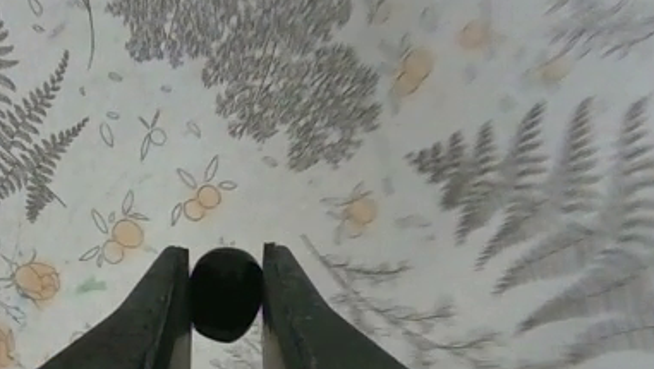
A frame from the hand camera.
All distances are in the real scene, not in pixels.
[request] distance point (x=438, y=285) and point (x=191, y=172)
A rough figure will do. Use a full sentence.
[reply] The distance separating point (x=438, y=285) and point (x=191, y=172) is roughly 4 in.
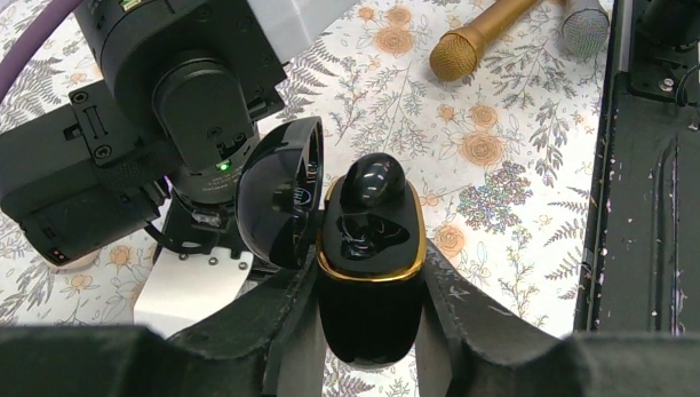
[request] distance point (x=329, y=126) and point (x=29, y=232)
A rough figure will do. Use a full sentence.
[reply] The distance separating point (x=329, y=126) and point (x=29, y=232) is roughly 12 in.
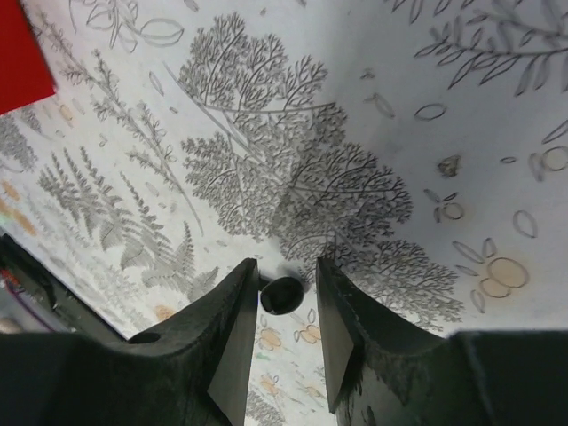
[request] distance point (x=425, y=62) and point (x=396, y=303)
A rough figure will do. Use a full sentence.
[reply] The distance separating point (x=425, y=62) and point (x=396, y=303) is roughly 3 in.
